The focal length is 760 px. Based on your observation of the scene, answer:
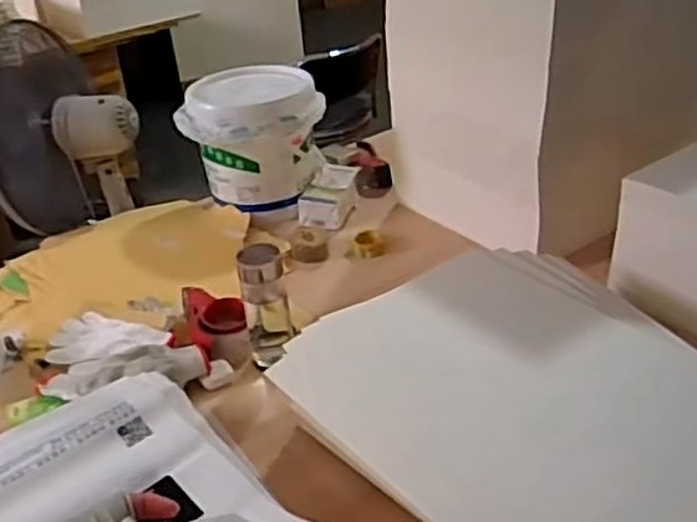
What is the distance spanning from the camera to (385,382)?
90.0 centimetres

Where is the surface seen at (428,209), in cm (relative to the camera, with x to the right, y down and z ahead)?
(15.5, -10.0, 146.3)

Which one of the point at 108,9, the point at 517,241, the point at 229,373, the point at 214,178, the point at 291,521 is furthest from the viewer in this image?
the point at 108,9

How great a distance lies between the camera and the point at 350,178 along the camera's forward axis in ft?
4.863

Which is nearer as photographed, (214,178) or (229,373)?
(229,373)

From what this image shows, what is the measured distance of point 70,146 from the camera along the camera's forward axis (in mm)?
1450

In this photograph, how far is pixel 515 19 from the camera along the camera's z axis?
3.632ft

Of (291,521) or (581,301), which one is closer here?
(291,521)

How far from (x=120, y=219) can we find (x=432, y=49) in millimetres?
645

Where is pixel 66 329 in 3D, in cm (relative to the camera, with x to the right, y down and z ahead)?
(-43.0, 10.5, 115.2)

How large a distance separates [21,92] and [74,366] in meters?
0.609

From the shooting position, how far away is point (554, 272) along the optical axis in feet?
3.360

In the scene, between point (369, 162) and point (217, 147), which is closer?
point (217, 147)

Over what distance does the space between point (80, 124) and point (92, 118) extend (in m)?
0.034

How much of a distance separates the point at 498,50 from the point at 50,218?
3.034 feet

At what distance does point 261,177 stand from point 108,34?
1.474 m

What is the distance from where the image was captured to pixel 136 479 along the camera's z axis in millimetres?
803

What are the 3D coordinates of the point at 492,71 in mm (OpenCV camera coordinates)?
(226, -298, 1192)

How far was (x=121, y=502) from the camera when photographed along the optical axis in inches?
18.70

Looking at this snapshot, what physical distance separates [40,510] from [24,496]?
2.7 cm

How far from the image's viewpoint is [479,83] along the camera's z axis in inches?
48.38

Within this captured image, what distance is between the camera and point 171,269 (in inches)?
51.22

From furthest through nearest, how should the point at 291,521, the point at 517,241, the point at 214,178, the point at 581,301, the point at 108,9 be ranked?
the point at 108,9 → the point at 214,178 → the point at 517,241 → the point at 581,301 → the point at 291,521
